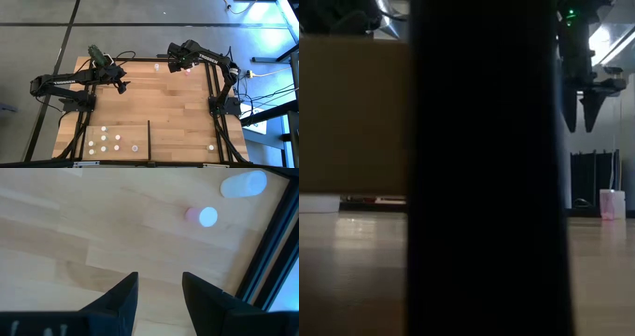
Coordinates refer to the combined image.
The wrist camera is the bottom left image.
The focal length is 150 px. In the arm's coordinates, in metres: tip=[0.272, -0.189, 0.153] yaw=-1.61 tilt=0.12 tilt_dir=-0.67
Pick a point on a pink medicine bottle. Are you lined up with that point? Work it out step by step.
Pink medicine bottle: at (206, 217)
Going straight down, the gripper lands at: (148, 236)
Offset right in the image ≈ 0.078 m
Offset up in the image ≈ 0.036 m
Image right, in the arm's axes = (cos(yaw), sin(yaw)) = (cos(-1.61), sin(-1.61)) = (-0.039, -0.999)
Image up, in the arm's axes = (-sin(yaw), cos(yaw)) = (0.999, -0.039)
Move = offset right × image right + offset up × image up = 0.078 × (-0.039, -0.999) + 0.036 × (0.999, -0.039) = (0.033, -0.079) m
Target = tip + move = (0.272, -0.189) + (0.033, -0.079) = (0.305, -0.268) m
Distance to move = √(0.033² + (-0.079)²) = 0.086 m
Lined up (within 0.02 m)? 0.086 ≥ 0.02, so no
